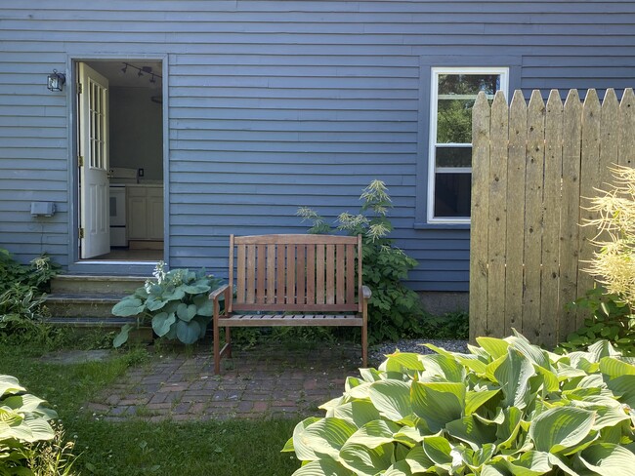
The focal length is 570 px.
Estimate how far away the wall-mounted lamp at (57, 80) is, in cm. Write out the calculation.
Edge pixels: (55, 69), (55, 91)
Actual span: about 23.0 cm
Apparent span = 91 - 69 = 22 px
Distance = focal length * actual span / apparent span = 570 * 23.0 / 22 = 595.9 cm
